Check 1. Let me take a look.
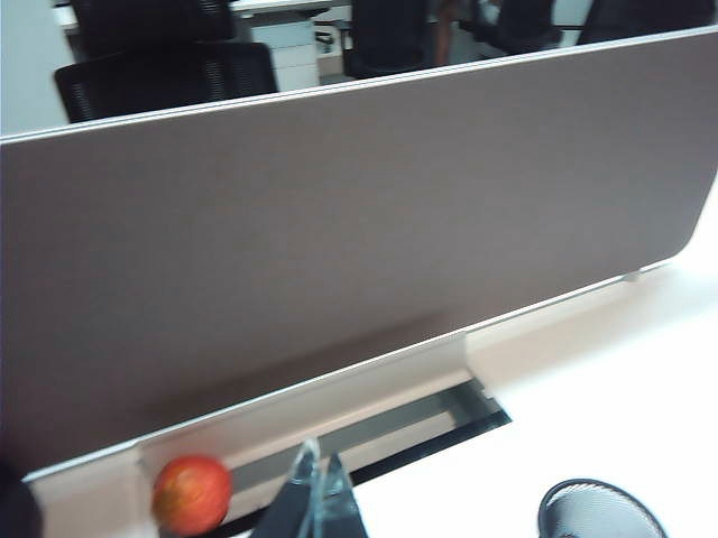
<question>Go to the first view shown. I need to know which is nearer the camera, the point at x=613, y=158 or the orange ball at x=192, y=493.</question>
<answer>The orange ball at x=192, y=493.</answer>
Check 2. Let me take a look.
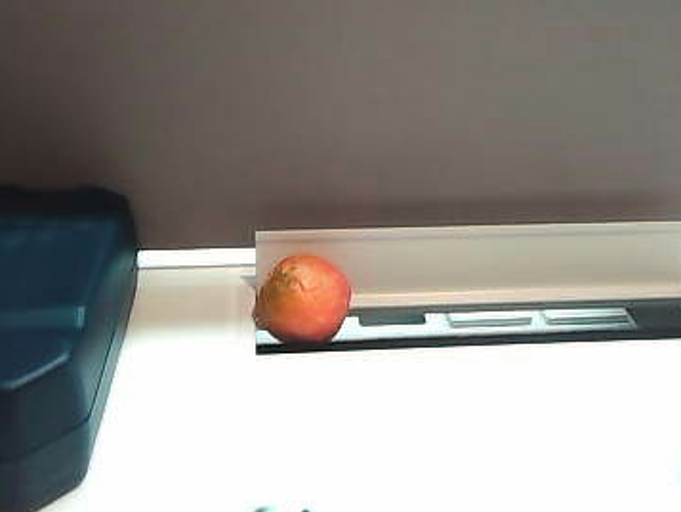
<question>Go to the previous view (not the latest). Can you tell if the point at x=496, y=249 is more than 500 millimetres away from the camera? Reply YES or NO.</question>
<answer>YES.</answer>
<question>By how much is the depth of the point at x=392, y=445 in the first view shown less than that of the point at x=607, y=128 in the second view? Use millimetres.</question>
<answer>178 millimetres.</answer>
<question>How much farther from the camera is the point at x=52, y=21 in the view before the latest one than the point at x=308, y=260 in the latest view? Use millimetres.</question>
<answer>1085 millimetres.</answer>
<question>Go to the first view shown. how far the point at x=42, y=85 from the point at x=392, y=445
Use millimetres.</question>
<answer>1910 millimetres.</answer>
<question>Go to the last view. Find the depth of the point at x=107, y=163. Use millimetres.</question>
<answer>698 millimetres.</answer>
